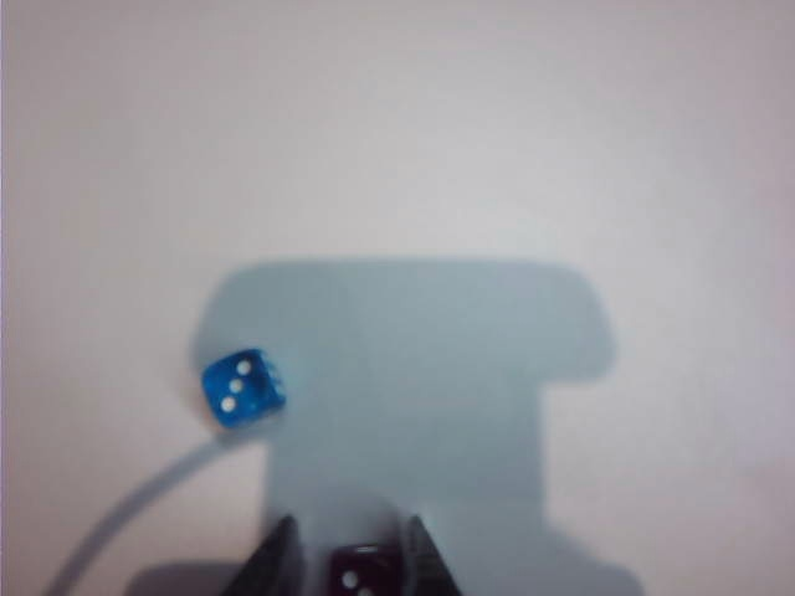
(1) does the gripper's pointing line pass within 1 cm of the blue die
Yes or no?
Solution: no
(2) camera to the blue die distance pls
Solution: 10.3 cm
